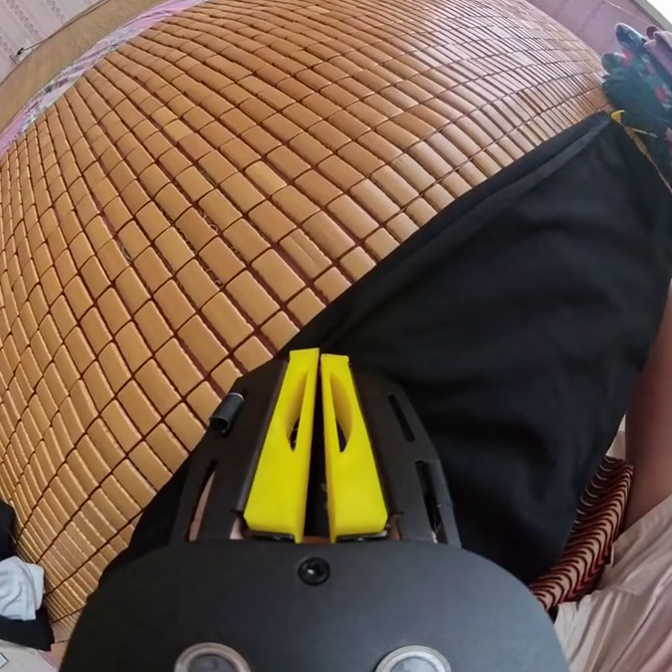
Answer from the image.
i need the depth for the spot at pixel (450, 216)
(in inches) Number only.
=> 7.6
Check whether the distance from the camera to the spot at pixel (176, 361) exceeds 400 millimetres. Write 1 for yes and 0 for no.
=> 0
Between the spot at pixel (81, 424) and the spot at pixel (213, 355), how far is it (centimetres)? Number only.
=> 14.0
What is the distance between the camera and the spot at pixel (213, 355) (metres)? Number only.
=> 0.178
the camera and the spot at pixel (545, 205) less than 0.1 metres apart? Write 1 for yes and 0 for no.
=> 0
